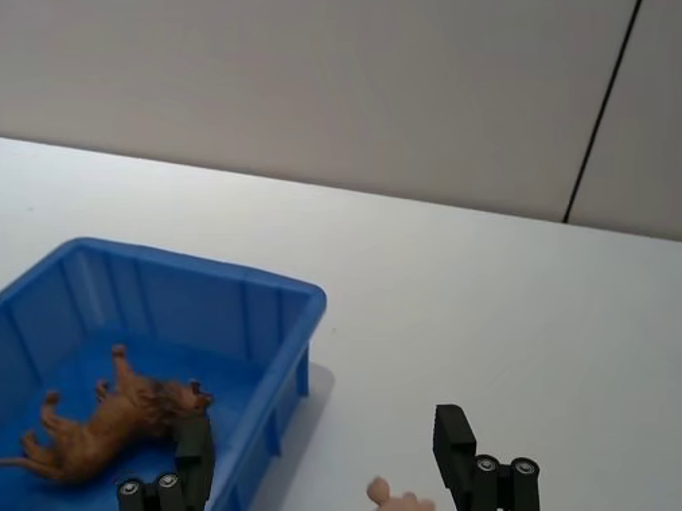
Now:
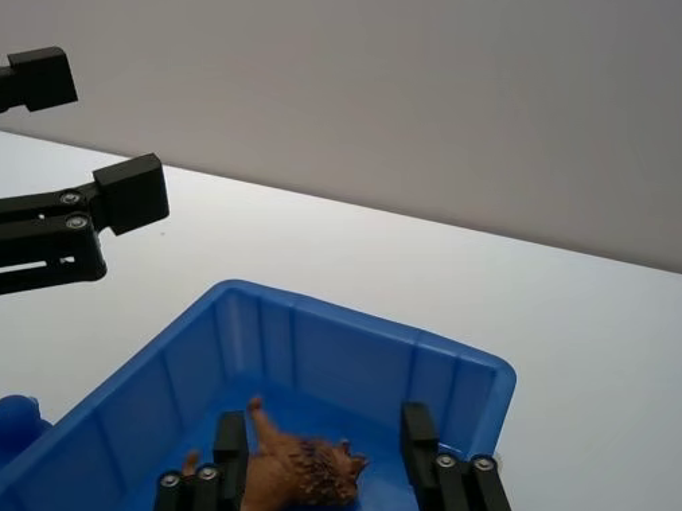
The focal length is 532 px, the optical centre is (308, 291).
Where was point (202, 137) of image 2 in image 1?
[71, 113]
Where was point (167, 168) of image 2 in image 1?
[38, 146]
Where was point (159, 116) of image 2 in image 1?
[25, 93]
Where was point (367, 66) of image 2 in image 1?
[219, 37]
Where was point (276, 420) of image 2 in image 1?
[133, 365]
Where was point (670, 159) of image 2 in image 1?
[486, 114]
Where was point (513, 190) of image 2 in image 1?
[362, 150]
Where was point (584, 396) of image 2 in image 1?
[412, 322]
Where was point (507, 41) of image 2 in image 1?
[340, 10]
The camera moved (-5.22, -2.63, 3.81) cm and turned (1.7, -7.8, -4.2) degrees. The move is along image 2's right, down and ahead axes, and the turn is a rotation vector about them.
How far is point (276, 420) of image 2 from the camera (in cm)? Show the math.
Match in image 1: (133, 365)
Lens distortion: small
Corrected for the turn = (133, 365) rotated by (-1.7, 7.8, 4.2) degrees = (204, 368)
Shift in x = 204 - 276 = -72 px
Pixels from centre = 204 - 308 = -104 px
Depth = (focal length * move right - pixels from centre * move ahead) / shift = (532 * (-5.22) - (-104) * 3.81) / (-72) = (-2777.04 - (-396.24)) / (-72) = -2380.8 / (-72) = 33.1 cm
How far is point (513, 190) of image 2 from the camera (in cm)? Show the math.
Match in image 1: (362, 150)
Lens distortion: small
Corrected for the turn = (362, 150) rotated by (-1.7, 7.8, 4.2) degrees = (446, 171)
Shift in x = 446 - 513 = -67 px
Pixels from centre = 446 - 308 = 138 px
Depth = (focal length * move right - pixels from centre * move ahead) / shift = (532 * (-5.22) - 138 * 3.81) / (-67) = (-2777.04 - 525.78) / (-67) = -3302.82 / (-67) = 49.3 cm
